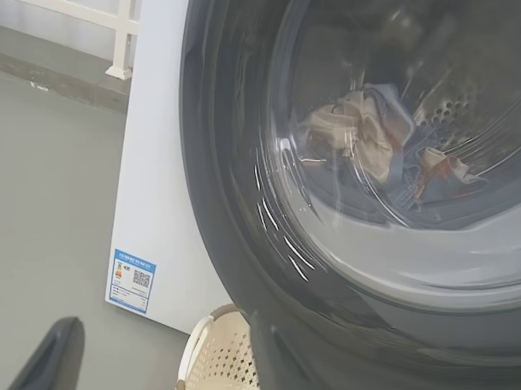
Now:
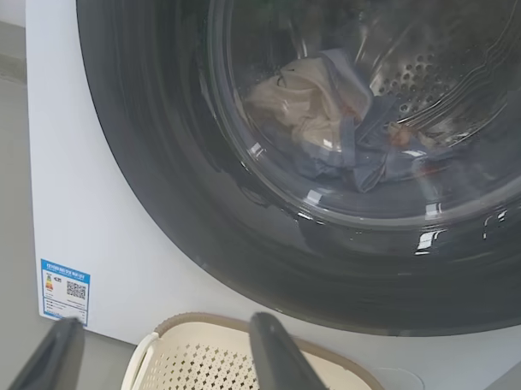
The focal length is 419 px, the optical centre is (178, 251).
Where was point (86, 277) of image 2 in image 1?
[152, 267]
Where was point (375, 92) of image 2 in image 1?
[418, 123]
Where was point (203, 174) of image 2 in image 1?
[266, 180]
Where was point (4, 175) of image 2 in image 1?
[74, 182]
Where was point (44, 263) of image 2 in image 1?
[117, 253]
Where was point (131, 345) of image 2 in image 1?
[181, 333]
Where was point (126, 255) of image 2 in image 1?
[189, 250]
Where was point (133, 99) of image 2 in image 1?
[216, 117]
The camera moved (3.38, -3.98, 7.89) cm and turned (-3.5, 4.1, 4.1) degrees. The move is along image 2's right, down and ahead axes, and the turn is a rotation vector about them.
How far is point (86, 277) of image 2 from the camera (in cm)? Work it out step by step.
Same point in image 1: (152, 267)
Lens distortion: small
Corrected for the turn = (152, 267) rotated by (3.5, -4.1, -4.1) degrees = (122, 244)
Parallax in x = 122 - 86 = 36 px
Pixels from centre = 122 - 178 = -56 px
Depth = (focal length * move right - pixels from centre * move ahead) / parallax = (419 * 3.38 - (-56) * 7.89) / 36 = (1416.22 - (-441.84)) / 36 = 1858.06 / 36 = 51.6 cm
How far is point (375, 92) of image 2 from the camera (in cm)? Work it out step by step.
Same point in image 1: (418, 123)
Lens distortion: small
Corrected for the turn = (418, 123) rotated by (3.5, -4.1, -4.1) degrees = (374, 84)
Parallax in y = 84 - 92 = -8 px, too small to triangulate
Depth: about 38.7 cm
